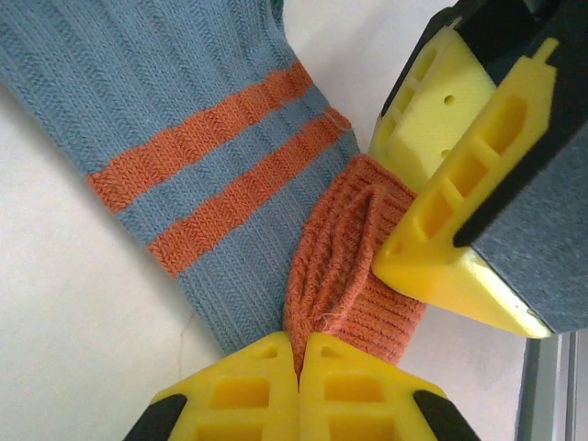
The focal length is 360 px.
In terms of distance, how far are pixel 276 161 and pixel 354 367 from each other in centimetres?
6.3

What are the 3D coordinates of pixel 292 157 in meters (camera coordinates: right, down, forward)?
(-0.001, -0.020, 0.113)

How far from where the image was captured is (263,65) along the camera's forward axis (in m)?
0.116

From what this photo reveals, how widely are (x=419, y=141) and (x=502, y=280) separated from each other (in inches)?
2.36

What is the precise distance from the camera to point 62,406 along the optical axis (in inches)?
2.93

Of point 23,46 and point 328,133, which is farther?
point 328,133

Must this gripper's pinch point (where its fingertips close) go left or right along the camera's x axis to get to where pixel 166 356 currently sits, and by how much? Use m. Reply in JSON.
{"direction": "left", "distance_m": 0.033}

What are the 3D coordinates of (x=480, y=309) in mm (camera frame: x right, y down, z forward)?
(41, 19, 78)

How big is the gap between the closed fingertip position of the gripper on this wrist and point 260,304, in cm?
1.6

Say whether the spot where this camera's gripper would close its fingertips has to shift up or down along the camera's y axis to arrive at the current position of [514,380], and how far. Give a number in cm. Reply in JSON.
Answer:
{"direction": "down", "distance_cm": 3.8}

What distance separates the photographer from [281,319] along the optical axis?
97 mm

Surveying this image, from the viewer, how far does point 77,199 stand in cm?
8.6

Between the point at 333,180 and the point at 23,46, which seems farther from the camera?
the point at 333,180

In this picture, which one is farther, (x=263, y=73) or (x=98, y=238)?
(x=263, y=73)

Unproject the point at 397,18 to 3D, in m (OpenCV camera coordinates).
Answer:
(0.054, -0.105, 0.188)

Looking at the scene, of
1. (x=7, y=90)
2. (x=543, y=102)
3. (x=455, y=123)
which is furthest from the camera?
(x=455, y=123)

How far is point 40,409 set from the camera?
0.072 m

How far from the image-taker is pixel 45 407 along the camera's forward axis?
0.073 m

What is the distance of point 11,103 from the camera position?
83mm

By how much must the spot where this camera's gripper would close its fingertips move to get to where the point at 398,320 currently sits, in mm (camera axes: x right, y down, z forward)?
(27, -7, 6)

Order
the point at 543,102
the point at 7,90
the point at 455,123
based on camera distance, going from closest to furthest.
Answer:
the point at 543,102 → the point at 7,90 → the point at 455,123

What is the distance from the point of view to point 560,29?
64mm

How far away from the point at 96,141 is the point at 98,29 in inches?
1.14

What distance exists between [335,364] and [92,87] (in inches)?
3.33

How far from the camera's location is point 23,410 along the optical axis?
0.071m

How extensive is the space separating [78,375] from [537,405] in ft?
0.665

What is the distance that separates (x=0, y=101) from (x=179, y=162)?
0.135 feet
